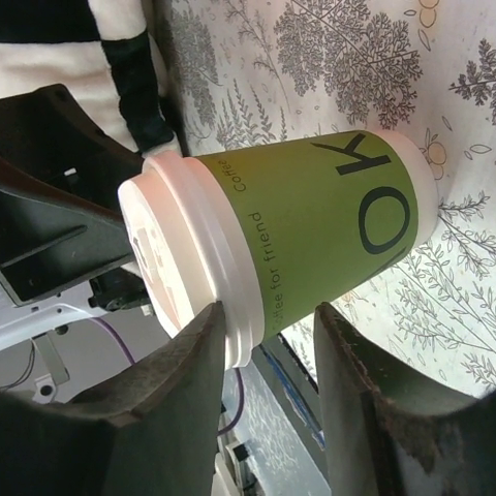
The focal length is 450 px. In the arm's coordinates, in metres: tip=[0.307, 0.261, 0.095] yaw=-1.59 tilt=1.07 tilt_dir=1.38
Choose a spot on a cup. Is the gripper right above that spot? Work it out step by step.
Cup: at (268, 224)
Going straight down, the gripper lands at: (472, 221)
Error right in the picture: about -0.025 m
Error up in the picture: about 0.013 m
Picture right, in the arm's axes = (cos(yaw), sin(yaw)) = (cos(-1.59), sin(-1.59)) = (-0.019, -1.000)
Picture up, in the arm's axes = (-sin(yaw), cos(yaw)) = (1.000, -0.019)
Move = error right * picture right + error up * picture up = -0.025 * (-0.019, -1.000) + 0.013 * (1.000, -0.019) = (0.013, 0.025) m
New position = tip + move = (0.307, 0.261) + (0.013, 0.025) = (0.320, 0.286) m
Distance to move = sqrt(0.013^2 + 0.025^2) = 0.028 m
Lined up (within 0.02 m)? 0.028 >= 0.02, so no
